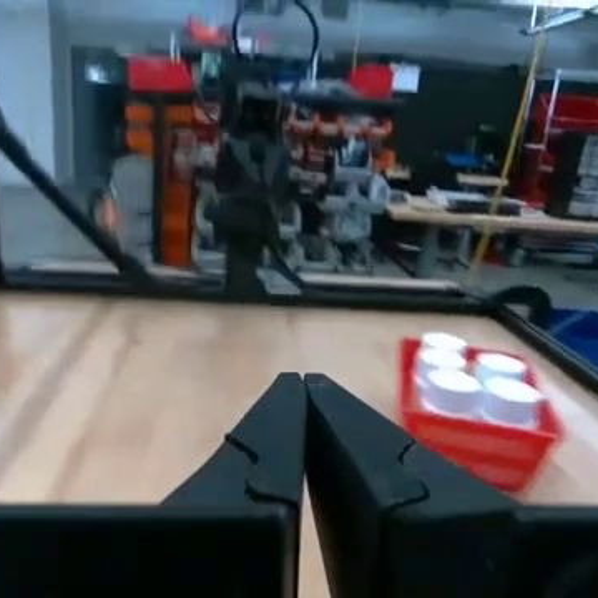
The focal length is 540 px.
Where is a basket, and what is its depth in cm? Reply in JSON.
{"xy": [500, 450], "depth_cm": 38.3}
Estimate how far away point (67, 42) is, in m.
4.757
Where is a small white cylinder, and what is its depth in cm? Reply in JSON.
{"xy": [512, 397], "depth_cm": 38.4}
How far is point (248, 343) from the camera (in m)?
0.636
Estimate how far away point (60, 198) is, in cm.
71.6
